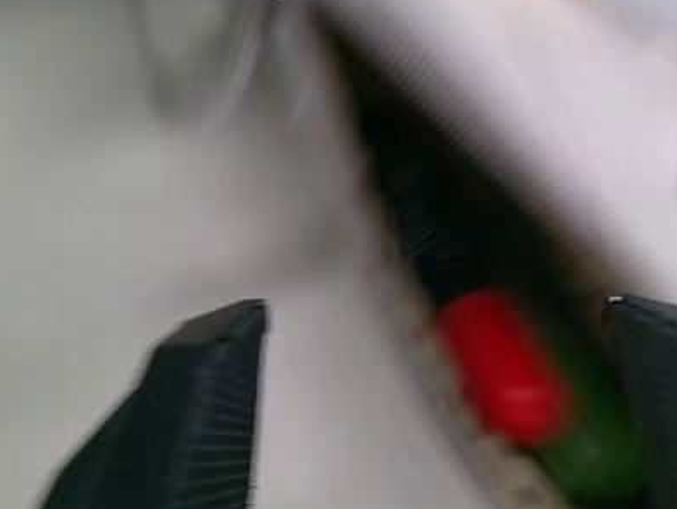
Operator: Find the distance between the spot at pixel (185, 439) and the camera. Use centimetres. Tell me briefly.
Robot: Approximately 6.4 centimeters.
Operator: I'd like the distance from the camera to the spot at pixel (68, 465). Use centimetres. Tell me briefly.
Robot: Looks like 6.4 centimeters.
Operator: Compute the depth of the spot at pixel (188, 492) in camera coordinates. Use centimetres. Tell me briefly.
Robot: About 6.3 centimeters from the camera.
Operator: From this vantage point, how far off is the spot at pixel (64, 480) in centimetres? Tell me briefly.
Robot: Around 6.2 centimeters.
